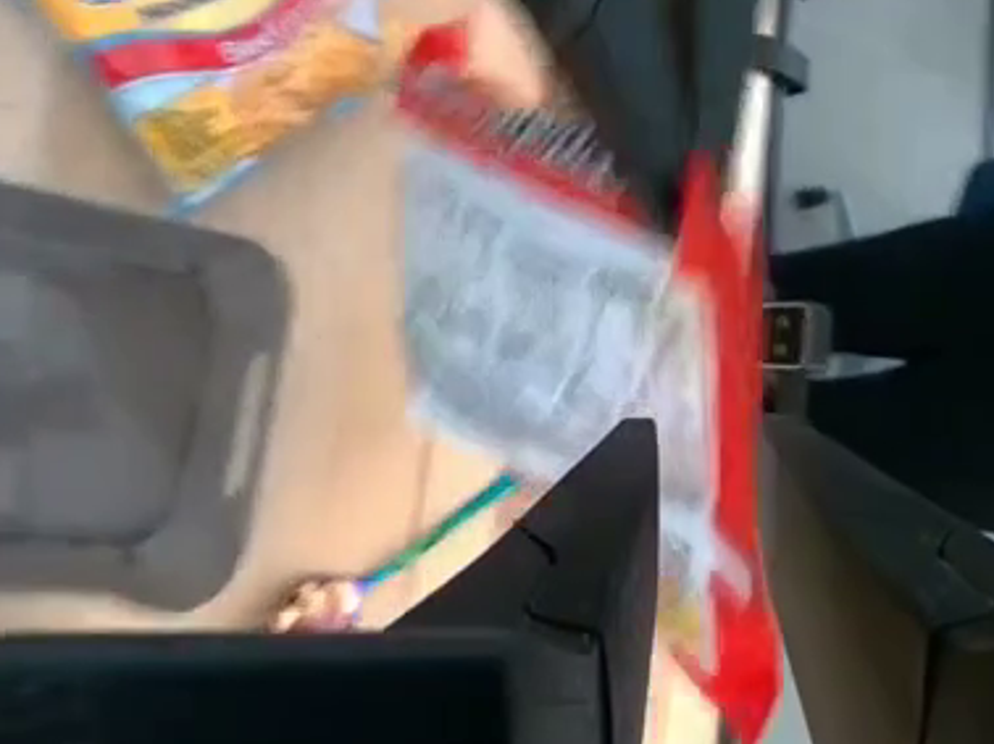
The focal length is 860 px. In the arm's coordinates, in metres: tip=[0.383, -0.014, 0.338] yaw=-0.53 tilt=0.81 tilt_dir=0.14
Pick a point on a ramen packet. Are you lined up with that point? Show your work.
Ramen packet: pixel (582, 316)
Where the gripper would land if lowered straight down: (433, 429)
Offset right in the picture ≈ 0.009 m
Offset up in the picture ≈ 0.020 m
Picture right, in the arm's axes = (cos(yaw), sin(yaw)) = (cos(-0.53), sin(-0.53)) = (0.863, -0.506)
Picture up, in the arm's axes = (-sin(yaw), cos(yaw)) = (0.506, 0.863)
Move = offset right × picture right + offset up × picture up = 0.009 × (0.863, -0.506) + 0.020 × (0.506, 0.863) = (0.018, 0.013) m
Goal = tip + move = (0.383, -0.014) + (0.018, 0.013) = (0.401, -0.001) m
Distance to move = √(0.018² + 0.013²) = 0.022 m
Lined up (within 0.02 m)? 0.022 ≥ 0.02, so no
